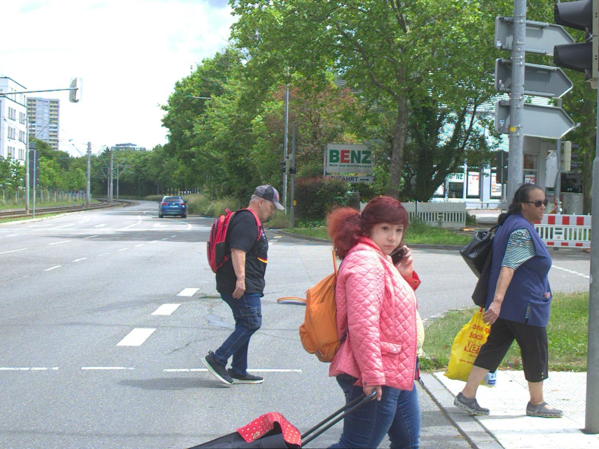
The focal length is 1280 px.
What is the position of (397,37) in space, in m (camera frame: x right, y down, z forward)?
(3.42, -6.51, 45.02)

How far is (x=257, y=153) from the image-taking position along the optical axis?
6560 cm

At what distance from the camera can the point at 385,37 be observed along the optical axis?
156ft

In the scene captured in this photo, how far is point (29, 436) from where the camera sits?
8.13 m

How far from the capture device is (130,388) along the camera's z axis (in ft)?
33.6

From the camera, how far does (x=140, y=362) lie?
455 inches

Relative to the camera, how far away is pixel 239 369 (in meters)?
10.2

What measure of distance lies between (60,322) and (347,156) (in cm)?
4099

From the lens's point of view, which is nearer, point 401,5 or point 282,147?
point 401,5

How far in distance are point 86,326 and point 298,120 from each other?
43.7 metres

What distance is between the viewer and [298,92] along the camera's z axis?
57836 millimetres

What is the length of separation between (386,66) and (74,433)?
46.1 m

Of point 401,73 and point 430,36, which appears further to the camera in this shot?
point 401,73

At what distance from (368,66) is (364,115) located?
2.52 m

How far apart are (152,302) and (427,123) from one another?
120ft

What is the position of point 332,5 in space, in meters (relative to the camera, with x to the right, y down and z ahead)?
(1.10, -7.30, 43.03)

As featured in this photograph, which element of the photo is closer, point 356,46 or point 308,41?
point 308,41

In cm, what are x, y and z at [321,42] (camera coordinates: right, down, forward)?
(78, -651, 4599)

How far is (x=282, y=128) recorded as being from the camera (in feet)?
195

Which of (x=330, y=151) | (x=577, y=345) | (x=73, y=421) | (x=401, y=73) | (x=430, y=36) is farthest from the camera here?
(x=330, y=151)

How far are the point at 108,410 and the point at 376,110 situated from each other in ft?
134

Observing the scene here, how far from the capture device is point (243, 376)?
33.7ft

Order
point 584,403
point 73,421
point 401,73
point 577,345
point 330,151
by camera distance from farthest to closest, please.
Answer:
point 330,151
point 401,73
point 577,345
point 584,403
point 73,421
